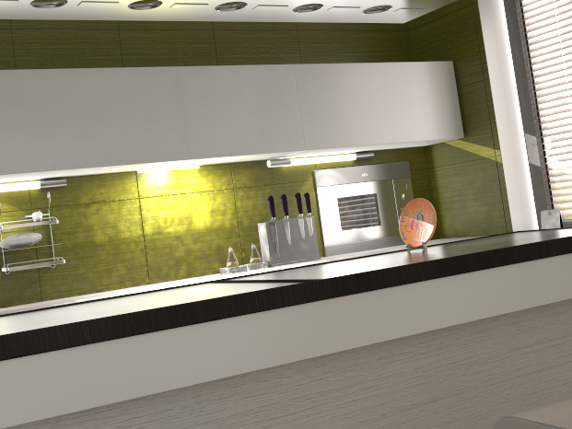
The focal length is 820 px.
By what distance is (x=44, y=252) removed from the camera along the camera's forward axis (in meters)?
3.61

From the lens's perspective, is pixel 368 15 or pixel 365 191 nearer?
pixel 368 15

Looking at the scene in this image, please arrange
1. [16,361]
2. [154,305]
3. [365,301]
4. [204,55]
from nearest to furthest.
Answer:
[16,361], [154,305], [365,301], [204,55]

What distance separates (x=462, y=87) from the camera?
4.56 meters

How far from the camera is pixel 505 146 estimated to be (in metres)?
4.41

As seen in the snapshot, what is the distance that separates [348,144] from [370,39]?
88 cm

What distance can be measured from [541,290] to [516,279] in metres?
0.11

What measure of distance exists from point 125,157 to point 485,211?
2061 mm

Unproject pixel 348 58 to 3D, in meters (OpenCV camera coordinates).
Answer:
(0.35, -0.88, 4.61)

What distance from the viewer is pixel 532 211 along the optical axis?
4.48 m

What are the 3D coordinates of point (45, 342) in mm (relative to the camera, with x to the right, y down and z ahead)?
(-533, 283, 1794)

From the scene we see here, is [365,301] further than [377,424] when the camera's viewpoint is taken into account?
No

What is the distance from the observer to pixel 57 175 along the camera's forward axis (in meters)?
3.55

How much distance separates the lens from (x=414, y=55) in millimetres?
4844

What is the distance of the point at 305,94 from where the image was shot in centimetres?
403

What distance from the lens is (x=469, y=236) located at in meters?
4.65

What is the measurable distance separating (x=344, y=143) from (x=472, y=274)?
1.75 m

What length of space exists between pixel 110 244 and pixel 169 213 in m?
0.34

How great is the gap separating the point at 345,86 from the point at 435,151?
89cm

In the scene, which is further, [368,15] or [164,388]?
[368,15]

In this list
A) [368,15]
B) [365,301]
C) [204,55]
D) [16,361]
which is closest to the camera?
[16,361]

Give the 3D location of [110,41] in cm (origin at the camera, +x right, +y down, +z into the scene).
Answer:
(-85, -83, 385)

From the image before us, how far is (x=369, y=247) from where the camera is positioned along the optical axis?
180 inches
